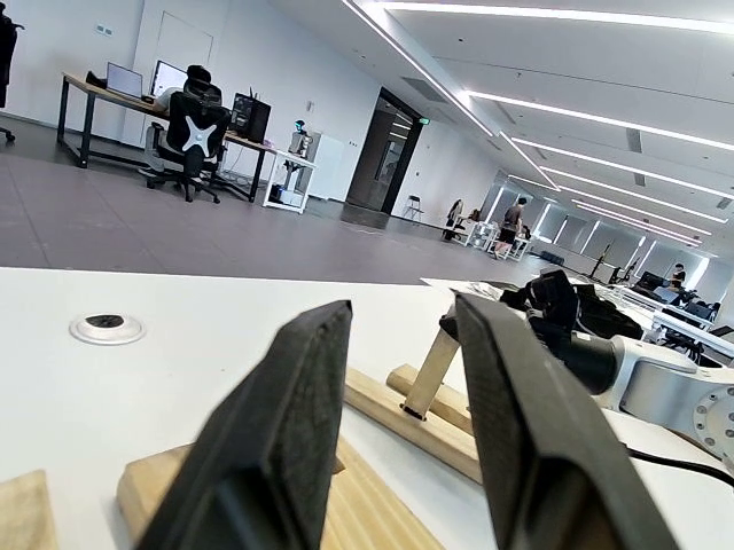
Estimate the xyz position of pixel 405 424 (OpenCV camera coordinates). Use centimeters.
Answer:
(1.7, 12.8, 33.7)

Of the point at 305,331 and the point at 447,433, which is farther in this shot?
the point at 447,433

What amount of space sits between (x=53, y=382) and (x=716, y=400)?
50.2 centimetres

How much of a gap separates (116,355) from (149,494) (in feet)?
0.57

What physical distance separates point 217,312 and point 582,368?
0.41m

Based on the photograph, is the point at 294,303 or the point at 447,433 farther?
the point at 294,303

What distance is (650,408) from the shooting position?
0.926ft

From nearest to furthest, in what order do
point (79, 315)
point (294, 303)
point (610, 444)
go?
point (610, 444)
point (79, 315)
point (294, 303)

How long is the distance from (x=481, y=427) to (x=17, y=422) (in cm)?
30.3

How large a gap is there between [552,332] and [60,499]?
35.7 centimetres

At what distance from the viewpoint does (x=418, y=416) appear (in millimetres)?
343

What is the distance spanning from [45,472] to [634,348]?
42.5 cm

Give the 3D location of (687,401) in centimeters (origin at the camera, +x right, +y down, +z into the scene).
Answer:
(23.4, 8.6, 27.1)

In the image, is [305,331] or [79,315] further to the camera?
[79,315]

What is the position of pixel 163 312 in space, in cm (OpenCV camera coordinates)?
(-25.5, 2.2, 39.4)

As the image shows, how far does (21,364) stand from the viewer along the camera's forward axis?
0.851 feet

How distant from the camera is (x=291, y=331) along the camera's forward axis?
0.234 ft

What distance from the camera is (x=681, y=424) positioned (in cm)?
27.3

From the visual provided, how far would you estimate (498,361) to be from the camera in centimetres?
6.6

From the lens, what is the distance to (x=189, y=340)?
36.7 cm

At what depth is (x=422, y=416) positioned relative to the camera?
34.1 centimetres

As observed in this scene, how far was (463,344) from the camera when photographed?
0.09m

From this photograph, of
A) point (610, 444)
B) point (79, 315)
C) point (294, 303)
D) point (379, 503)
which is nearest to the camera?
point (610, 444)
